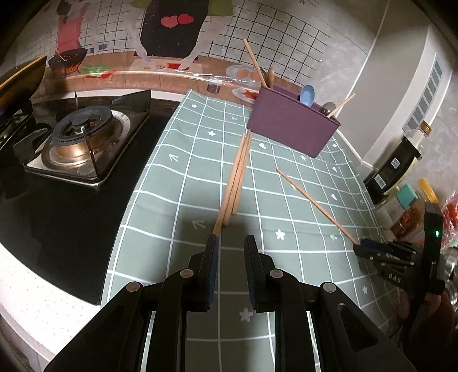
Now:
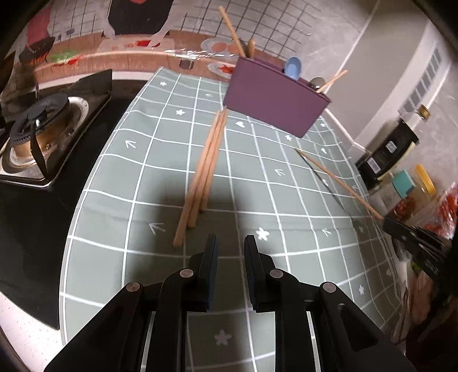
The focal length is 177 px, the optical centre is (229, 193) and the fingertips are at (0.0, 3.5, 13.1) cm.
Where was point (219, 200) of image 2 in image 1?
[246, 207]
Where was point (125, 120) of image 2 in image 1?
[166, 137]
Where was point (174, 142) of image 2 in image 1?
[209, 158]
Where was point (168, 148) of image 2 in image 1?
[204, 164]
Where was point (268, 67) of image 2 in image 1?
[285, 95]
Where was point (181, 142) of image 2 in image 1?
[214, 159]
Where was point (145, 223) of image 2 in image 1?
[188, 220]
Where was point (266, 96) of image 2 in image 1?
[284, 121]
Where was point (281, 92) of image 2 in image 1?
[297, 118]
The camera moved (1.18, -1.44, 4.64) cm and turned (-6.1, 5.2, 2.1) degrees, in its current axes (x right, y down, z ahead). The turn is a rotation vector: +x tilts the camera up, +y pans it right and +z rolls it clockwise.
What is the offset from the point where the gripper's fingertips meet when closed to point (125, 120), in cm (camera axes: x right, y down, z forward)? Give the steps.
Match in image 1: (166, 137)
Lens distortion: too large to triangulate
Estimated depth ≈ 19.3 cm
Right of the camera ≈ -14.0 cm
Down from the camera ≈ -9.9 cm
Offset = (right, down, depth) − fingertips = (-14.0, -9.9, 19.3) − (0.0, 3.5, 13.1) = (-14.0, -13.4, 6.2) cm
Between the fingers? no
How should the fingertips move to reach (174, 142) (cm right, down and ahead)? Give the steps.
Match in image 1: (209, 158)
Lens distortion: too large to triangulate
Estimated depth ≈ 20.9 cm
Right of the camera ≈ -7.0 cm
Down from the camera ≈ -6.5 cm
Offset = (right, down, depth) − fingertips = (-7.0, -6.5, 20.9) − (0.0, 3.5, 13.1) = (-7.0, -10.0, 7.8) cm
Between the fingers? no
